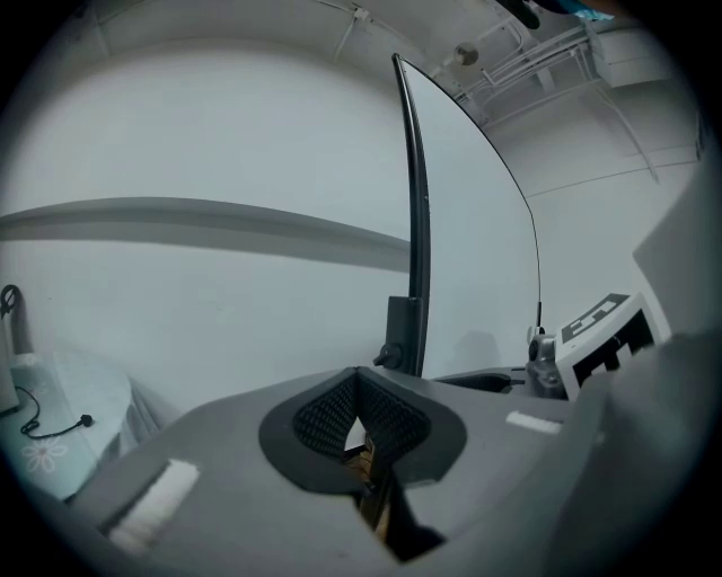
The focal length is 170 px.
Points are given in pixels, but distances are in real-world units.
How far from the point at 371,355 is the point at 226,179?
112.2cm

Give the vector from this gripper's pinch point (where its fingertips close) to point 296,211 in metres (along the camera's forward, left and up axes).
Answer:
(0.502, 0.256, 0.351)

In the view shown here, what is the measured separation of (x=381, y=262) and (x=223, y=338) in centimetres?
92.2

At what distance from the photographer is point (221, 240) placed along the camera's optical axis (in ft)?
1.905

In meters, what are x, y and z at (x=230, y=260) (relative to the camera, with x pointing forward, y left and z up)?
(0.606, 0.536, 0.109)

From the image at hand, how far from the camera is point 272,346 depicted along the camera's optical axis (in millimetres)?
701

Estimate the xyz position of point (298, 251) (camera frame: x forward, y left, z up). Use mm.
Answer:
(769, 289, 167)

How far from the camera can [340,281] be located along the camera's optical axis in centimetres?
88.9

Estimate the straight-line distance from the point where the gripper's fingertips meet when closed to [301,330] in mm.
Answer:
741

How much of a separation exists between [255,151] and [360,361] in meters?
1.158

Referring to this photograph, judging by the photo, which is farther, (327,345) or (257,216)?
(327,345)

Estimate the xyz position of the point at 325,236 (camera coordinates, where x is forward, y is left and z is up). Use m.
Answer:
(0.844, 0.176, 0.263)

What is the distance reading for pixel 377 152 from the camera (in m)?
0.838

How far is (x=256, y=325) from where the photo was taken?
2.182ft

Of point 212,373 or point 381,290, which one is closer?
point 212,373

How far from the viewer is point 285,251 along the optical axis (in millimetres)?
738

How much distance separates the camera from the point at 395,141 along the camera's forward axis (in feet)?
3.041

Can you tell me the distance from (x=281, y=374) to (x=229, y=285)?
471mm

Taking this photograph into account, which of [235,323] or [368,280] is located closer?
[235,323]

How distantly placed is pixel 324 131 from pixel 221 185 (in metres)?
0.563

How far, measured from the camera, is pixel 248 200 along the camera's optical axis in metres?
0.515

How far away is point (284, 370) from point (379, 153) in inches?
50.46

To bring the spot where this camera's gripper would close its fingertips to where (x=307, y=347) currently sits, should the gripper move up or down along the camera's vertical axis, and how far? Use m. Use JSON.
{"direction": "down", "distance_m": 0.245}

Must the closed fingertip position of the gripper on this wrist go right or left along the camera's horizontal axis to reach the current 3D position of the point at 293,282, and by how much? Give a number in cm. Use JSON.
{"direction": "left", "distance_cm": 31.3}

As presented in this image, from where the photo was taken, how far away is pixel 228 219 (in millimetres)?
587
